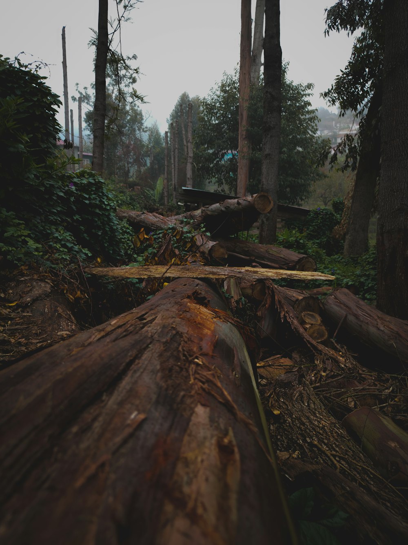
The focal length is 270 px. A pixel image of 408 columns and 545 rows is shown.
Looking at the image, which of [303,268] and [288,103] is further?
[288,103]

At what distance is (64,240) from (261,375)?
3416mm

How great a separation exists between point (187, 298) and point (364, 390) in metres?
2.04

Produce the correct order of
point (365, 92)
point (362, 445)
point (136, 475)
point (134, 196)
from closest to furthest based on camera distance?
point (136, 475), point (362, 445), point (365, 92), point (134, 196)

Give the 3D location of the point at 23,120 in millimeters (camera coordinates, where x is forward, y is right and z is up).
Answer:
(4234, -2823, 2375)

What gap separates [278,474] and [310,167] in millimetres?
19917

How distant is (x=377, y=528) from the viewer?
1171 millimetres

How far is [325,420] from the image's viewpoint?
6.79 feet

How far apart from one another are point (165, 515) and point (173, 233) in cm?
498

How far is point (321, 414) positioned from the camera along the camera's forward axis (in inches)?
84.3

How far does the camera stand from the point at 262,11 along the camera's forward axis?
69.7 feet

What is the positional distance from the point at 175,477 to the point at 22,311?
2.88 m

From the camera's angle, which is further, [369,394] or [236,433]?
[369,394]

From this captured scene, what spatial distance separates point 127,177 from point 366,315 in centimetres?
3456

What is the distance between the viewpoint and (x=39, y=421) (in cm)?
65

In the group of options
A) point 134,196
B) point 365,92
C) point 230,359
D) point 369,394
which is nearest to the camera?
point 230,359

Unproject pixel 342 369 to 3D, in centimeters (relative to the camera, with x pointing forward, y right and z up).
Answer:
(297, 152, -106)

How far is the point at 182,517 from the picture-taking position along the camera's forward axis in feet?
1.64

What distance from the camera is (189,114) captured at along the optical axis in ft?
65.8

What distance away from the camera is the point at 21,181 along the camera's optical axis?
365cm

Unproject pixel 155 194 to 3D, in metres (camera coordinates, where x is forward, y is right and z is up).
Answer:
(23.28, -4.17, 6.70)

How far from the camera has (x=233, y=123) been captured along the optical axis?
20.1 m

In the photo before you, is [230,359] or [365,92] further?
[365,92]
